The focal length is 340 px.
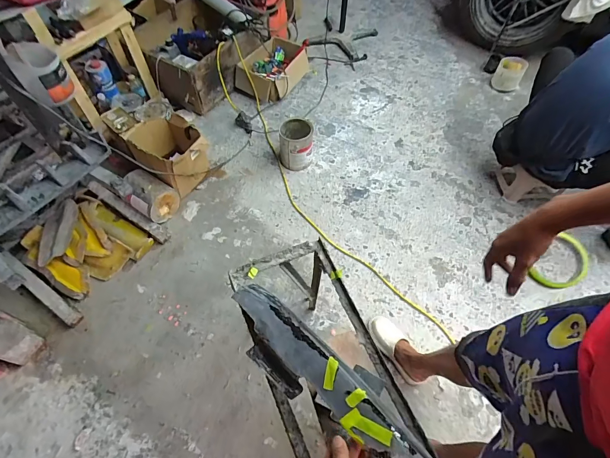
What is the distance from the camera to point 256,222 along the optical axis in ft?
5.294

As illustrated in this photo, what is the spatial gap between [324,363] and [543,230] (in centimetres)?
39.8

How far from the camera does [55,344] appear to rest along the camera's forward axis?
1.297m

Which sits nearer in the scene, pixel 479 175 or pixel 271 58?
pixel 479 175

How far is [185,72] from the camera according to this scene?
181.3 centimetres

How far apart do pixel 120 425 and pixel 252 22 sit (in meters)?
2.091

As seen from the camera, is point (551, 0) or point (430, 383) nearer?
point (430, 383)

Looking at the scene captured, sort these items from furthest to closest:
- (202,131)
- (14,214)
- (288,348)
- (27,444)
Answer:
(202,131), (14,214), (27,444), (288,348)

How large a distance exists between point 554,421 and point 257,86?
2.036m

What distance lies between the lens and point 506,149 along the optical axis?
1.497 meters

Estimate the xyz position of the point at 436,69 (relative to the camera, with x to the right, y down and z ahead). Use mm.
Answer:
(802, -973, 2100)

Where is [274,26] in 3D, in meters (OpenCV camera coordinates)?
(-0.198, -1.317, 2.242)

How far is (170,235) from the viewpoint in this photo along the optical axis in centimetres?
155.8

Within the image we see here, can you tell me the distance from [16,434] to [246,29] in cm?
213.5

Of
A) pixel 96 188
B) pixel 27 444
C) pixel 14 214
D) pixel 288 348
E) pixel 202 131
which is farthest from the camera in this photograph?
pixel 202 131

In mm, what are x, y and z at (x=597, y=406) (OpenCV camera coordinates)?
(318, 193, 375)

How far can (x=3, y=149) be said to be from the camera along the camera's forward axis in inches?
64.15

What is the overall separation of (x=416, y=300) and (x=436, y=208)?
1.597 ft

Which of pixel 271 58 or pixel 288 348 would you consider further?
pixel 271 58

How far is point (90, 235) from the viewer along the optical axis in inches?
58.97

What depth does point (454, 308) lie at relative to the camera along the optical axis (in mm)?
1391

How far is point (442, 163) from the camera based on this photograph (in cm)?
177.1

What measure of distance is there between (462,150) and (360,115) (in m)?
0.583
